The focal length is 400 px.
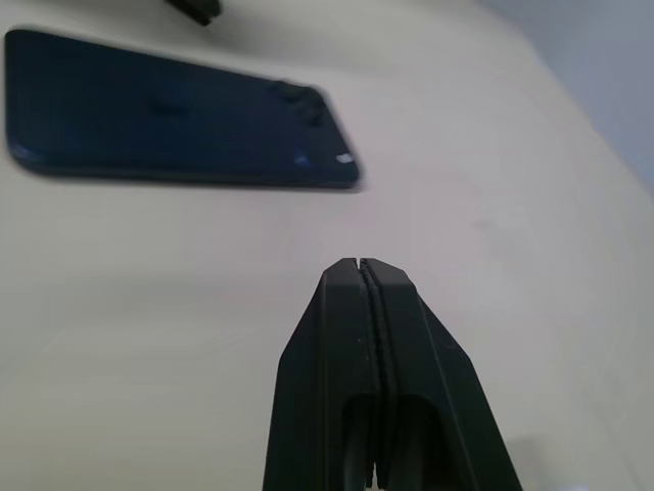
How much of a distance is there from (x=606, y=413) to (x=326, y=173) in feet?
0.587

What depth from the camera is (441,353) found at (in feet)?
0.214

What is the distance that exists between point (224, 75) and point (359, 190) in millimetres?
97

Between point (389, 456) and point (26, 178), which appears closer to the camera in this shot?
point (389, 456)

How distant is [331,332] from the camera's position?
66 mm

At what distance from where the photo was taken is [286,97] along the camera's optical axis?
232mm

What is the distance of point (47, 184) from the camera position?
0.473 feet

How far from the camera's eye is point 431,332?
0.068 metres

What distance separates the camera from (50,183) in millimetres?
145

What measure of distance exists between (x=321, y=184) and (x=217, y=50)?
0.107 metres

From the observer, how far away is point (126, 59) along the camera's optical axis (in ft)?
0.627

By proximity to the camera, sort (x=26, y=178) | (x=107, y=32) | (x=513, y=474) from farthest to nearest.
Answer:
(x=107, y=32)
(x=26, y=178)
(x=513, y=474)

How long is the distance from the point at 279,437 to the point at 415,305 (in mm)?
32

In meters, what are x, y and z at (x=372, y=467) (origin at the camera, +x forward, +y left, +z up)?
(0.064, -0.008, -0.036)

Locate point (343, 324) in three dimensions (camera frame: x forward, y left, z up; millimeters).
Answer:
(68, -4, -13)

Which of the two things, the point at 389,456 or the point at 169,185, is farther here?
the point at 169,185

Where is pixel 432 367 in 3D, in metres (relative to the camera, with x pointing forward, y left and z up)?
(0.062, -0.017, -0.019)

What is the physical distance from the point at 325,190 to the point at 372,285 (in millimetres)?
130

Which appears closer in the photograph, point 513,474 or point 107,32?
point 513,474

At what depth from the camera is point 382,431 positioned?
6.1 centimetres

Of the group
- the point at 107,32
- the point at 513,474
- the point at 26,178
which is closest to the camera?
the point at 513,474

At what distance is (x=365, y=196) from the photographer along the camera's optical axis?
0.694 ft

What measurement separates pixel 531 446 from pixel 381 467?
130mm
